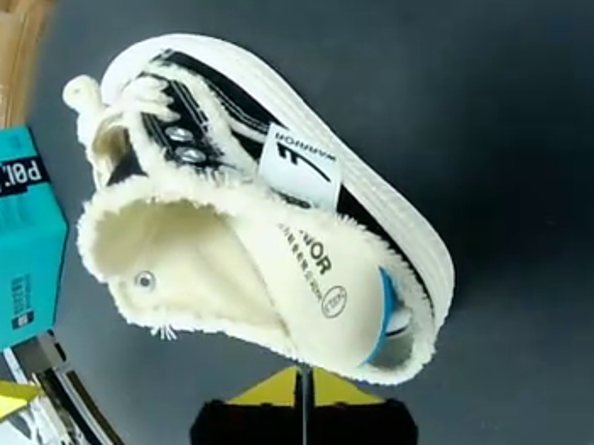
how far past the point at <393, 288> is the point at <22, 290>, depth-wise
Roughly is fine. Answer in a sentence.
The gap is 29 cm.
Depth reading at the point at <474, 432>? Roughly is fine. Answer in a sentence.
I'd estimate 18 cm.
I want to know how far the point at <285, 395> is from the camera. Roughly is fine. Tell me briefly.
Maybe 9 cm.
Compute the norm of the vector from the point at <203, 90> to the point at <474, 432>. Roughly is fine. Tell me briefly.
Approximately 25 cm.
